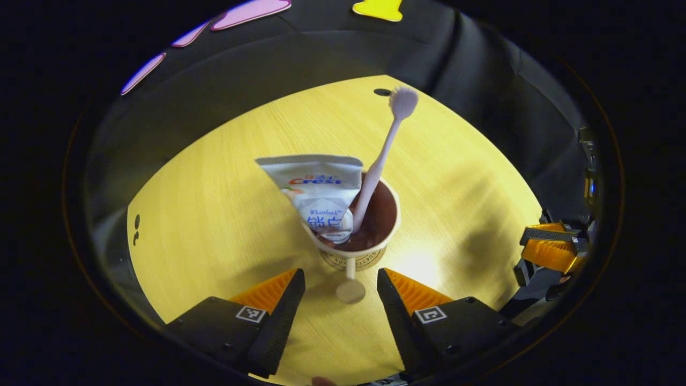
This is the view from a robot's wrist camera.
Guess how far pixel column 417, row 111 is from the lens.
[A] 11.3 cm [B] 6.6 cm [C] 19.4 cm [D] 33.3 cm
D
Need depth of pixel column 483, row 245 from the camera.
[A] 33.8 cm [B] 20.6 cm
B
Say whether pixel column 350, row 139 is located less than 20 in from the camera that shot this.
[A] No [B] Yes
B
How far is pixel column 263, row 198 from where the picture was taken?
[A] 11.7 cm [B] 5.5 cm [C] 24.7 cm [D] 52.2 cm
C
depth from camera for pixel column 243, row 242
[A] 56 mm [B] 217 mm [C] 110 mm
B
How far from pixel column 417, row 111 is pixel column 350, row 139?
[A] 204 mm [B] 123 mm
A
